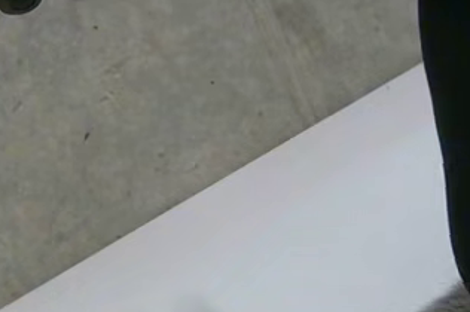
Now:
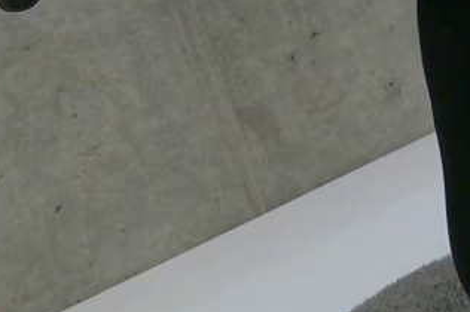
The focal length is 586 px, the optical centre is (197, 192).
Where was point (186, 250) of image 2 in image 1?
[231, 172]
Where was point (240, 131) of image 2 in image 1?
[281, 34]
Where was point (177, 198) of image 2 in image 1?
[217, 115]
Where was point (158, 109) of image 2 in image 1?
[188, 14]
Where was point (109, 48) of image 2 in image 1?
out of view
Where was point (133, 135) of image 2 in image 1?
[162, 47]
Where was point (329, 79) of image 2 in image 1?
out of view
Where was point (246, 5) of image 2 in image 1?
out of view
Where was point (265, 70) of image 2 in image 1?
out of view
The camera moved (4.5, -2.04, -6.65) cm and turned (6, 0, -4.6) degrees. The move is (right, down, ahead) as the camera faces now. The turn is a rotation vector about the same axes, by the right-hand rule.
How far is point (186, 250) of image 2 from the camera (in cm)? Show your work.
Same point in image 1: (231, 172)
Lens distortion: small
Corrected for the turn = (231, 172) rotated by (-6, 0, 4.6) degrees = (230, 236)
Parallax in x = 230 − 186 = 44 px
Pixels from centre = 230 − 197 = 33 px
Depth = (focal length × move right − pixels from centre × move ahead) / parallax = (586 × 4.5 − 33 × (-6.65)) / 44 = (2637 − (-219.45)) / 44 = 2856.45 / 44 = 64.9 cm
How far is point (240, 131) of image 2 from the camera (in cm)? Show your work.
Same point in image 1: (281, 34)
Lens distortion: small
Corrected for the turn = (281, 34) rotated by (-6, 0, 4.6) degrees = (289, 105)
Parallax in x = 289 − 240 = 49 px
Pixels from centre = 289 − 197 = 92 px
Depth = (focal length × move right − pixels from centre × move ahead) / parallax = (586 × 4.5 − 92 × (-6.65)) / 49 = (2637 − (-611.8)) / 49 = 3248.8 / 49 = 66.3 cm
